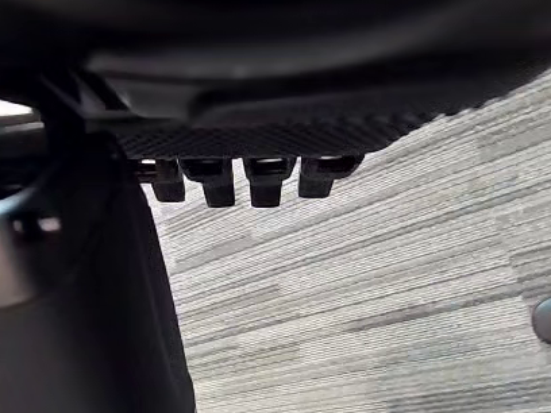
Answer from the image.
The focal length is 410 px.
(1) Which one is farther, camera-wise: the point at (x=521, y=116) or the point at (x=201, y=142)?
Solution: the point at (x=521, y=116)
(2) The point at (x=499, y=325) is how far from the camera?
Solution: ~54.9cm
(3) What depth does the camera see the point at (x=395, y=85) at?
Solution: ~5.6cm
